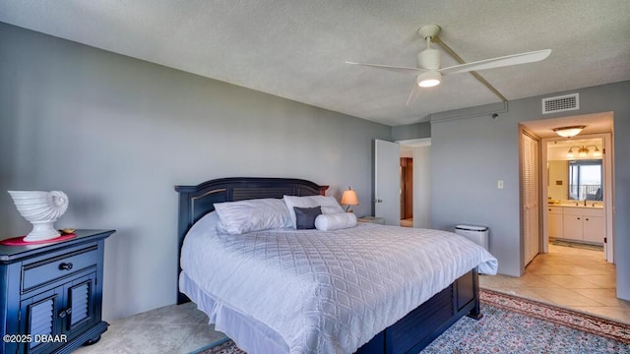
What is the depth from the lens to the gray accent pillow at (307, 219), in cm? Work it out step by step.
Edges: (294, 213), (322, 213)
Physical size across the view ≈ 29.2 cm
Size in pixels = 322 - 294 = 28 px
Focal length ≈ 280 px
Distance = focal length * physical size / size in pixels = 280 * 29.2 / 28 = 292.0 cm
